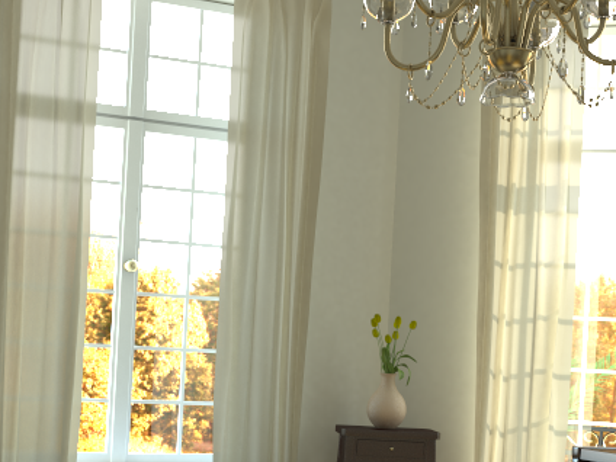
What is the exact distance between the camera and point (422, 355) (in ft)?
23.4

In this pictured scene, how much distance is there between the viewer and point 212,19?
7206 mm

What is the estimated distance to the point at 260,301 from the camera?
669cm

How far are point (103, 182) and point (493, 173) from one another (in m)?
2.08

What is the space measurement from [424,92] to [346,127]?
19.5 inches

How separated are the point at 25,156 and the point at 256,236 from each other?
1257 millimetres

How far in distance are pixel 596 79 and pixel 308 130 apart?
65.9 inches

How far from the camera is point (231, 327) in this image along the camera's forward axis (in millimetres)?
6626

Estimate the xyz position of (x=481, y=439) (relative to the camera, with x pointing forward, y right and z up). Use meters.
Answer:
(6.84, 0.93, -1.12)

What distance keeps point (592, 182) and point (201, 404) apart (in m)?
2.49

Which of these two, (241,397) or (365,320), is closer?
(241,397)

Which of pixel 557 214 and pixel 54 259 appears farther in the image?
pixel 557 214

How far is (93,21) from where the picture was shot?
6.41m

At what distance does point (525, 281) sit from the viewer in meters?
6.79

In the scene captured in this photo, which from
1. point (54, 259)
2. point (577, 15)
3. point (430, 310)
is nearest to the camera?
point (577, 15)

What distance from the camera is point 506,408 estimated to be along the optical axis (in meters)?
6.71

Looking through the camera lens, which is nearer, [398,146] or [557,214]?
[557,214]

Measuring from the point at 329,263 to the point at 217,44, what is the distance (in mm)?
1357

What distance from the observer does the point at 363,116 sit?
23.7 ft

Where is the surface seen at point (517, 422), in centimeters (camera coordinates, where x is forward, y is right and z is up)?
(673, 111, -101)

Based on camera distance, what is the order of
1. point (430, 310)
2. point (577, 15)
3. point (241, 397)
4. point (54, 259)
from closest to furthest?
point (577, 15) < point (54, 259) < point (241, 397) < point (430, 310)

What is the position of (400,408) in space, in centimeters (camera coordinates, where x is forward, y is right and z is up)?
(674, 49, -94)

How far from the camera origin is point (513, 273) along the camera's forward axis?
22.3 feet
